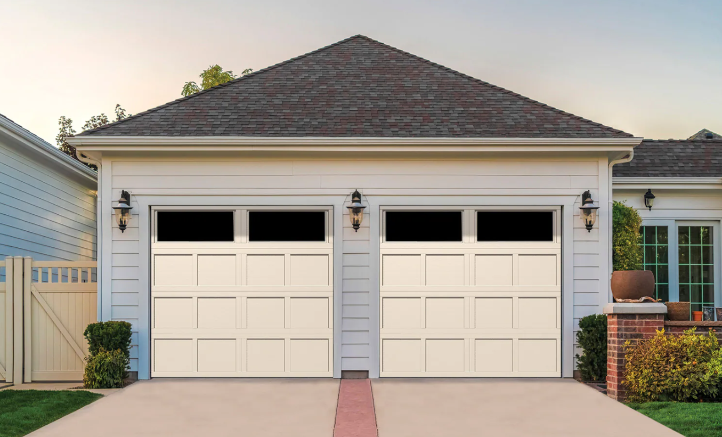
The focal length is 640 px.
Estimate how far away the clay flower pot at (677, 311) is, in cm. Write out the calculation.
Edges: (664, 304), (690, 304)
True size: about 32.0 cm
Size in the image = 690 - 664 = 26 px
Depth = focal length * true size / size in the image = 640 * 32.0 / 26 = 787.7 cm
